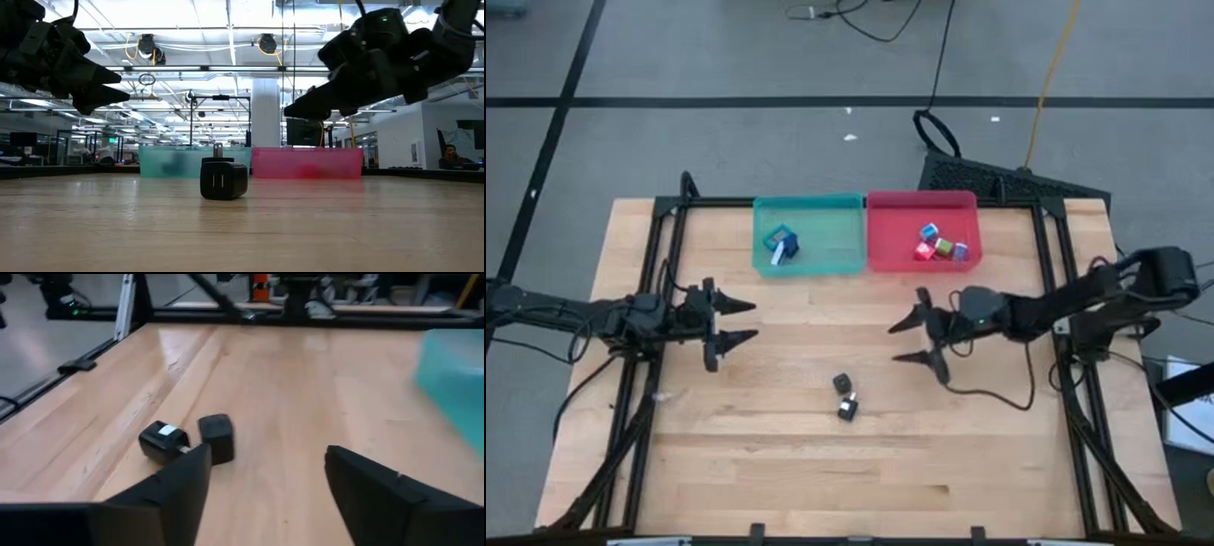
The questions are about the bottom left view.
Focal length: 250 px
Project the fingertip-to-black adapter near (162, 441) vector onto the approach axis: how long is it? Use centimetres.
10.5 centimeters in the pointing direction.
Left/right offset of the black adapter near (162, 441) with respect to the end effector? Use centimetres.
8.3 centimeters left, more or less.
